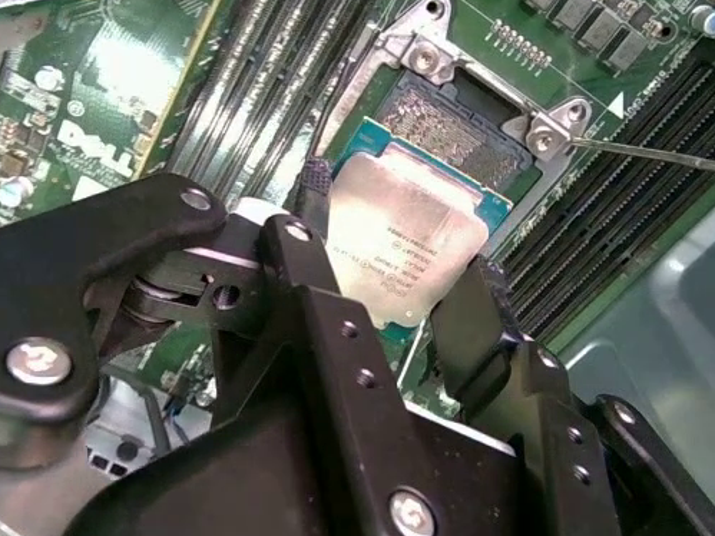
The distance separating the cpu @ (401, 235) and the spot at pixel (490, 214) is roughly 1.1 in.
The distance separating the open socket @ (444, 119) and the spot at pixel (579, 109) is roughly 1.7 in.
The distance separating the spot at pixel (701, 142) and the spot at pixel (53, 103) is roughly 8.3 in.
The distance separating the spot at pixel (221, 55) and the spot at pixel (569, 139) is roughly 4.4 in.
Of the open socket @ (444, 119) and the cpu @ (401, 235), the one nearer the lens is the cpu.
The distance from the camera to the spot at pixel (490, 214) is 6.2 in.
